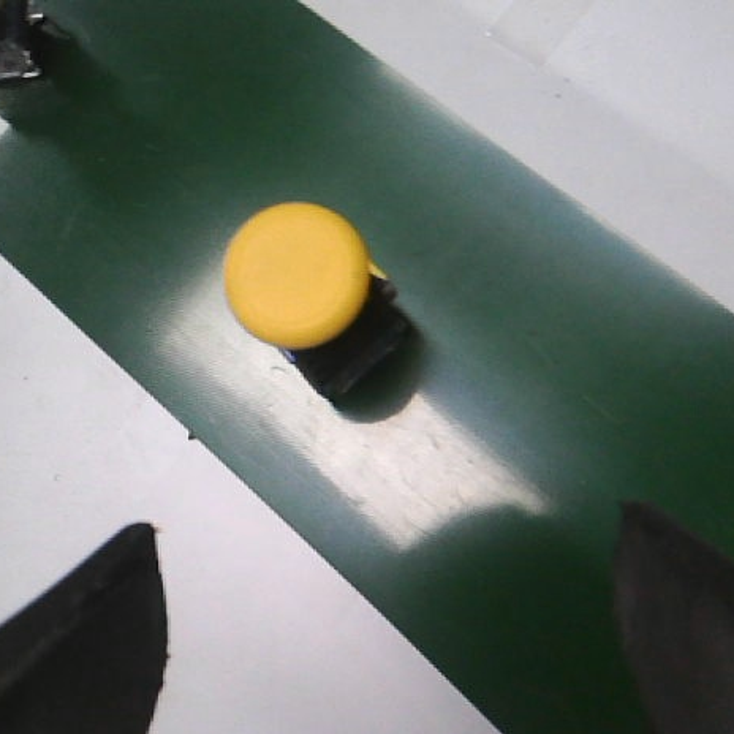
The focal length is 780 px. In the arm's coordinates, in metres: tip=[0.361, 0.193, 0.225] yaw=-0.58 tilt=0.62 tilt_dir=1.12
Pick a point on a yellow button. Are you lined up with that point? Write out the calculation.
Yellow button: at (296, 264)
Spot straight below the gripper: (439, 570)
Offset right in the image ≈ -0.028 m
Offset up in the image ≈ 0.072 m
Image right, in the arm's axes = (cos(yaw), sin(yaw)) = (cos(-0.58), sin(-0.58)) = (0.836, -0.548)
Image up, in the arm's axes = (-sin(yaw), cos(yaw)) = (0.548, 0.836)
Move = offset right × image right + offset up × image up = -0.028 × (0.836, -0.548) + 0.072 × (0.548, 0.836) = (0.016, 0.076) m
Goal = tip + move = (0.361, 0.193) + (0.016, 0.076) = (0.377, 0.269) m
Distance to move = √(0.016² + 0.076²) = 0.078 m
Lined up (within 0.02 m)? 0.078 ≥ 0.02, so no
